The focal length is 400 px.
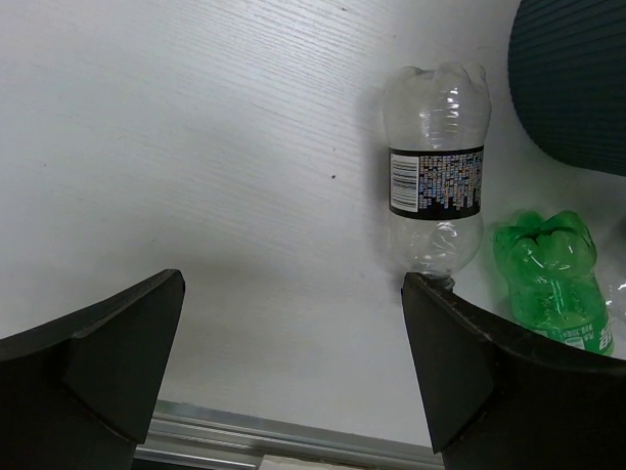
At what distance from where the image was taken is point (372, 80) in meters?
0.261

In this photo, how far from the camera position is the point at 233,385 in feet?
0.981

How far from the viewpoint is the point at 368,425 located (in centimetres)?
33.2

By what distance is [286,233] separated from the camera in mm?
277

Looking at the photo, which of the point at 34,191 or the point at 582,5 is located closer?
the point at 582,5

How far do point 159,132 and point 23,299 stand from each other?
0.141 m

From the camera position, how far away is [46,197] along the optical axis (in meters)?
0.243

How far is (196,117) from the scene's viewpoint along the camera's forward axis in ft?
0.812

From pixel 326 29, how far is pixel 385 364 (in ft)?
0.805

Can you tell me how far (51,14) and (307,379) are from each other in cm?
28.8

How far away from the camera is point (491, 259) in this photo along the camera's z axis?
12.31 inches

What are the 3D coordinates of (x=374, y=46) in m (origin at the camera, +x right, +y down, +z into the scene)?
(0.040, -0.120, 0.256)

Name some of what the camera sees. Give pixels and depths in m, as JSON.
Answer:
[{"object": "green bottle", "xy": [553, 278], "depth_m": 0.266}, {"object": "dark-label bottle", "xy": [436, 180], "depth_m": 0.228}]

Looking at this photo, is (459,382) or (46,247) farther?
(46,247)

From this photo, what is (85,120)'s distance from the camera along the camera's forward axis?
0.236 metres

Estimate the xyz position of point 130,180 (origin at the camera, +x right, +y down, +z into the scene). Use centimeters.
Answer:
(-11.5, -3.4, 24.9)

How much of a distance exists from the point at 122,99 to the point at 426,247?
0.204 m

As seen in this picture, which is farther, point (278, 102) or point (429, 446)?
point (429, 446)
